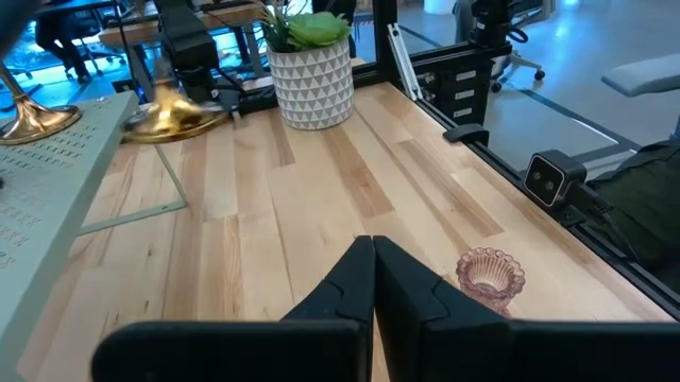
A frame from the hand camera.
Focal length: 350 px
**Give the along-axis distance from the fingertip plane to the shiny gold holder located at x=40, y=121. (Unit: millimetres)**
Depth-wise, along the approach, the shiny gold holder located at x=40, y=121 lies in front of the fingers by 210 mm.

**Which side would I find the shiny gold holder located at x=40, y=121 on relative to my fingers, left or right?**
Aligning the TCP with the shiny gold holder located at x=40, y=121 requires a shift to the left.

